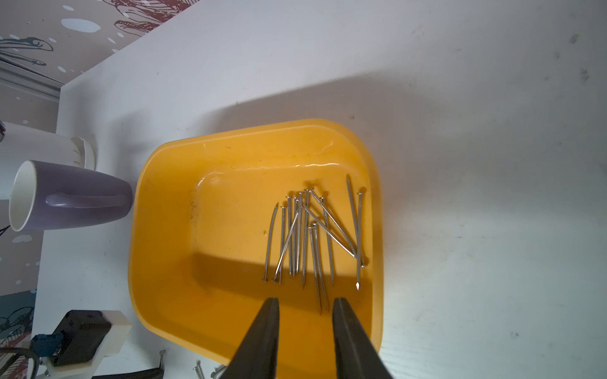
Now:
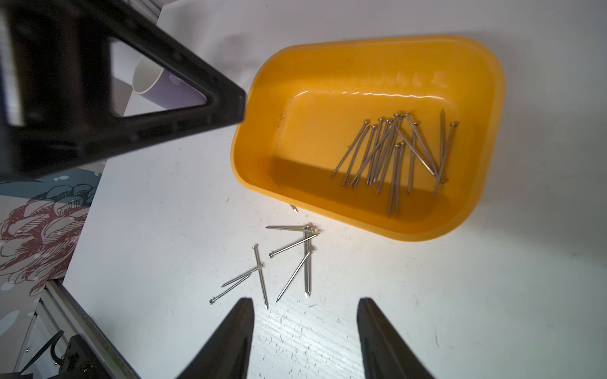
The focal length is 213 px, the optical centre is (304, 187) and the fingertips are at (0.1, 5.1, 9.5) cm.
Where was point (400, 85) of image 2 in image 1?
[298, 155]
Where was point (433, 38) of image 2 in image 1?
[297, 122]
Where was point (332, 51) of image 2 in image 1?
[207, 143]
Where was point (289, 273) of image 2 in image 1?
out of view
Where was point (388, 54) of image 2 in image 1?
[263, 139]
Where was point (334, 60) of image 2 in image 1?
[216, 148]
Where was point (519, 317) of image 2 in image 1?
out of view
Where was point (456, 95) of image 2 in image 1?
[353, 162]
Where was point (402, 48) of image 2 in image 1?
[273, 134]
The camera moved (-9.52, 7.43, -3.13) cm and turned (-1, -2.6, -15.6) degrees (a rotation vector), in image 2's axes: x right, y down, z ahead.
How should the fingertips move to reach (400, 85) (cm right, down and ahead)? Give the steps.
In image 1: (298, 155)
Lens distortion: small
Corrected for the turn = (298, 155) rotated by (1, 2.6, 15.6) degrees = (317, 152)
Disparity in x = 317 - 400 = -83 px
Pixels from centre = 317 - 304 = 13 px
Depth = (focal length × move right - pixels from centre × move ahead) / disparity = (213 × (-9.52) - 13 × (-3.13)) / (-83) = (-2027.76 - (-40.69)) / (-83) = -1987.07 / (-83) = 23.9 cm
Right of the camera ≈ 10.8 cm
Down from the camera ≈ -10.7 cm
Offset = (right, down, depth) - fingertips = (10.8, -10.7, 23.9) - (0.1, 5.1, 9.5) = (10.7, -15.8, 14.4) cm
Would the fingertips close on that exact spot? no
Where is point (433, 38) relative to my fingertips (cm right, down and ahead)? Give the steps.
In image 1: (297, 122)
Lens distortion: small
Corrected for the turn = (297, 122) rotated by (1, 2.6, 15.6) degrees = (325, 120)
Disparity in x = 325 - 433 = -108 px
Pixels from centre = 325 - 304 = 21 px
Depth = (focal length × move right - pixels from centre × move ahead) / disparity = (213 × (-9.52) - 21 × (-3.13)) / (-108) = (-2027.76 - (-65.73)) / (-108) = -1962.03 / (-108) = 18.2 cm
Right of the camera ≈ 11.1 cm
Down from the camera ≈ -11.9 cm
Offset = (right, down, depth) - fingertips = (11.1, -11.9, 18.2) - (0.1, 5.1, 9.5) = (11.0, -17.0, 8.7) cm
Would the fingertips close on that exact spot? no
